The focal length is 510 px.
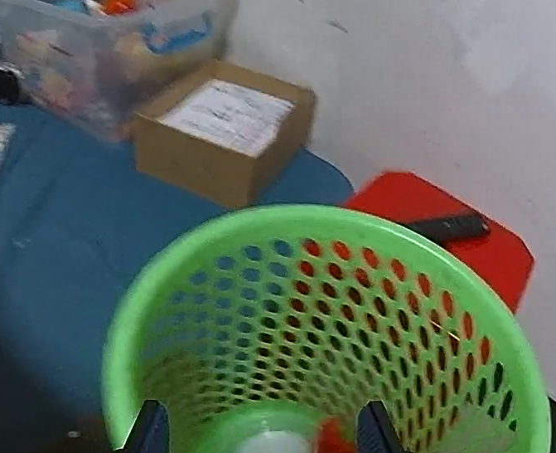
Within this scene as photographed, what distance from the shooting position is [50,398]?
19.47 inches

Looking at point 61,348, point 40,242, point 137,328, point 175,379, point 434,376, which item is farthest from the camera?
point 40,242

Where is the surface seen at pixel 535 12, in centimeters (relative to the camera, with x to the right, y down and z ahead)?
(36.3, -31.1, 61.3)

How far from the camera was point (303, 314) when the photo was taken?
417 mm

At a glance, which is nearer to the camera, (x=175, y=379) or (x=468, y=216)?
(x=175, y=379)

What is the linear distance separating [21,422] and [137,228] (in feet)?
1.066

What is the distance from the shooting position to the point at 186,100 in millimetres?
872

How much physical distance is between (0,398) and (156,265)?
1.100 feet

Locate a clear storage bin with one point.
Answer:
[129, 41]

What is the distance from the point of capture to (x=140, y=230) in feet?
2.320

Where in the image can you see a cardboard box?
[224, 129]

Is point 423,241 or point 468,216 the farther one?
point 468,216

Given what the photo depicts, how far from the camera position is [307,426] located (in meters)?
0.486

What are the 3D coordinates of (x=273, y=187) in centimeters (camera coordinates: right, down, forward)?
(-0.7, -6.4, 83.0)

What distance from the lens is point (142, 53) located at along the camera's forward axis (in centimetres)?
76.8

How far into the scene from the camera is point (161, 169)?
0.778 metres

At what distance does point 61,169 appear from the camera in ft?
2.552

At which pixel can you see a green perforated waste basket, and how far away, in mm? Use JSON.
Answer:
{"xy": [469, 303], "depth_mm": 348}

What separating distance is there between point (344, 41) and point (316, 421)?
1.985ft

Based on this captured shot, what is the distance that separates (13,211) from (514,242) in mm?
745
